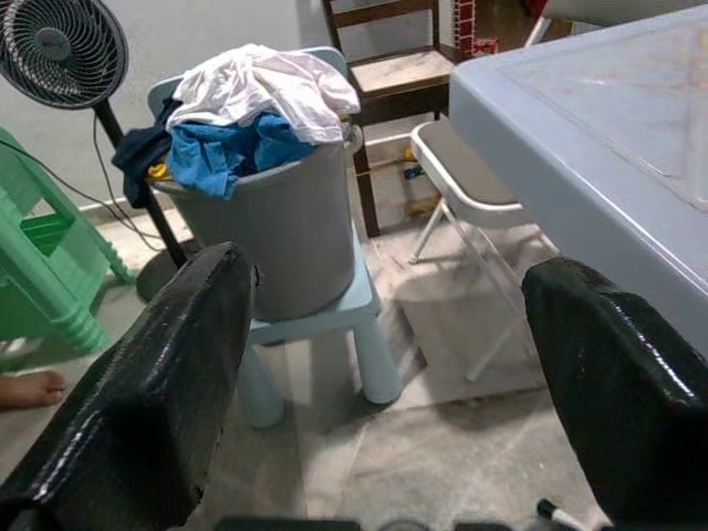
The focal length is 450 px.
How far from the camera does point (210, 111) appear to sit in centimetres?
59.8

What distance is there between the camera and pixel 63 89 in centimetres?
99.3

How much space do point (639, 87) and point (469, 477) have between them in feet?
2.566

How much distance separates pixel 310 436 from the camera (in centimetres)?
96.8

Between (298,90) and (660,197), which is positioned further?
(298,90)

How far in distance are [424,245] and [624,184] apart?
1086 mm

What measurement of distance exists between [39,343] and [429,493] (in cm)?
118.4

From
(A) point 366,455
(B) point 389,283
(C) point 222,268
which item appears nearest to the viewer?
(C) point 222,268

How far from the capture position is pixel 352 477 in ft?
2.915

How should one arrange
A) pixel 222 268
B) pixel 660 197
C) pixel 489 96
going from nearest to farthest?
pixel 222 268 → pixel 660 197 → pixel 489 96

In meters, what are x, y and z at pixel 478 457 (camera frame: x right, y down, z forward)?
(0.242, 0.386, 0.879)

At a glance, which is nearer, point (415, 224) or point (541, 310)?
point (541, 310)

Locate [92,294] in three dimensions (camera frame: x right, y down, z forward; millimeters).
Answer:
(-746, 93, 1255)

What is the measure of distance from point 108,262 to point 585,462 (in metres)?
1.539

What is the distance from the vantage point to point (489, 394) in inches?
38.29

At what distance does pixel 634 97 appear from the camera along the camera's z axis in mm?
264

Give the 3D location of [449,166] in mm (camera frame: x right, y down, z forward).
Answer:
(175, -178, 833)

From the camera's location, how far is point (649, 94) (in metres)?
0.264

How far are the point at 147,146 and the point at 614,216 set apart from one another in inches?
24.46

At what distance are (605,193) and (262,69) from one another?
0.514 m

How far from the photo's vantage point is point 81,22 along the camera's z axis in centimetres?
94.0

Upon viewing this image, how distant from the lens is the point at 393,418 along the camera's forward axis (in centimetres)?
96.8

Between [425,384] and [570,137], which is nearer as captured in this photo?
[570,137]
